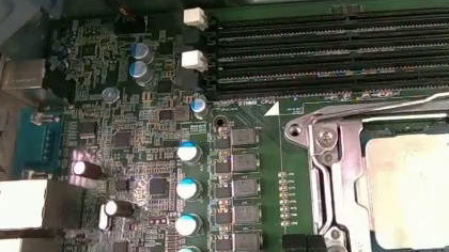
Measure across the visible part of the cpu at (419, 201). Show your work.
Physical span: about 4.4 cm
Edge pixels: (417, 133), (421, 248)
Span in pixels = sqrt((421 - 417)^2 + (248 - 133)^2) = 115 px
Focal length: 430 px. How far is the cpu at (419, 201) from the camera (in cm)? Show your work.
Depth = focal length * physical span / span in pixels = 430 * 4.4 / 115 = 16.5 cm
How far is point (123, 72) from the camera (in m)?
0.194
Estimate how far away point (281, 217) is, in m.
0.170
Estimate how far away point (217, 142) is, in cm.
18.0
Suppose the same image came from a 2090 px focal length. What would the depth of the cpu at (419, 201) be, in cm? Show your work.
Depth = focal length * physical span / span in pixels = 2090 * 4.4 / 115 = 80.0 cm
